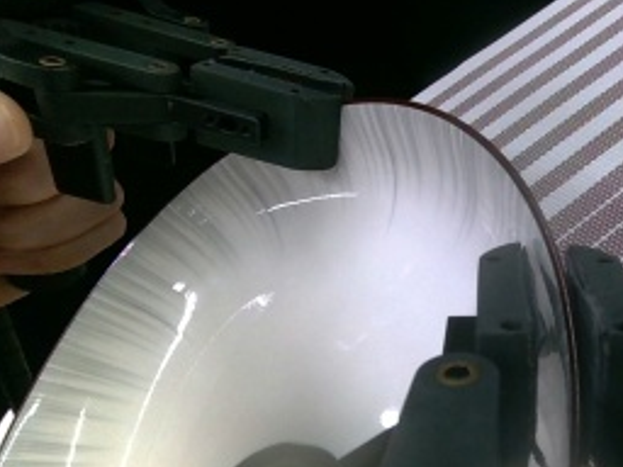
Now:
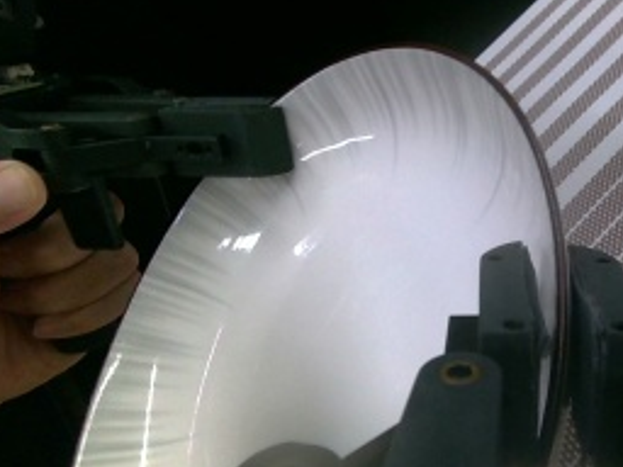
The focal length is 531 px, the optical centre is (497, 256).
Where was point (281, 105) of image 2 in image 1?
moved
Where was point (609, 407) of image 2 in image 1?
on the gripper
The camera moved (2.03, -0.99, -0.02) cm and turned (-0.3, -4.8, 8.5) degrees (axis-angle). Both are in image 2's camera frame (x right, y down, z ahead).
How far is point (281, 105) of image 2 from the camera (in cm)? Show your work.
Match in image 1: it moved, so can't triangulate
Depth ≈ 18.3 cm
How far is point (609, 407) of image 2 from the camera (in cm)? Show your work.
Match in image 1: it moves with the camera, so can't triangulate
Depth ≈ 7.7 cm
